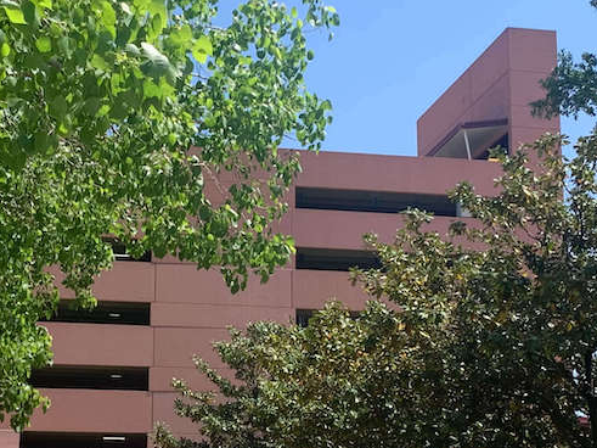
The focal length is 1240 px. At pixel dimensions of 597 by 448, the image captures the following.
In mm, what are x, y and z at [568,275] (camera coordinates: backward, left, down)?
(-18253, -3966, 763)

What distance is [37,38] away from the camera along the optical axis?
239 inches

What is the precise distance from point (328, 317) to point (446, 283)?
6813mm

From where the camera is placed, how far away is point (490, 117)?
69.8 m

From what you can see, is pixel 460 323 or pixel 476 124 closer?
pixel 460 323

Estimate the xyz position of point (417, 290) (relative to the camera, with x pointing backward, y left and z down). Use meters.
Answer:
(-22.45, -2.16, 1.21)

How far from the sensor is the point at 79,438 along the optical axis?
6154 cm

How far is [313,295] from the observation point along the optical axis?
62914 millimetres

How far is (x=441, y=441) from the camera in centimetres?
2137

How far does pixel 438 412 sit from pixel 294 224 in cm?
4125

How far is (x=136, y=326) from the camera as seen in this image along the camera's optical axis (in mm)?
60752

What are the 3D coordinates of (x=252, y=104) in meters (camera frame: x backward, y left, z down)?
(-13.53, 0.51, -1.30)

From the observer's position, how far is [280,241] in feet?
48.7

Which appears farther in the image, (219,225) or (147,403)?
(147,403)

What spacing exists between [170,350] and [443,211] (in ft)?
58.2

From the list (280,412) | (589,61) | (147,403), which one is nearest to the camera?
(589,61)

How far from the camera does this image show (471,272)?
20.3m

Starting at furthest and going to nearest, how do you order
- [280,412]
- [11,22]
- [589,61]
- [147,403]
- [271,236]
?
[147,403] → [280,412] → [589,61] → [271,236] → [11,22]

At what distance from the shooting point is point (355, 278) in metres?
27.3

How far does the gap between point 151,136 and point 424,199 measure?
55.3 meters

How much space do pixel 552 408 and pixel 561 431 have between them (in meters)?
0.91

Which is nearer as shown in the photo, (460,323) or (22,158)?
(22,158)

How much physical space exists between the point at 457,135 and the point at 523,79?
22.0 feet
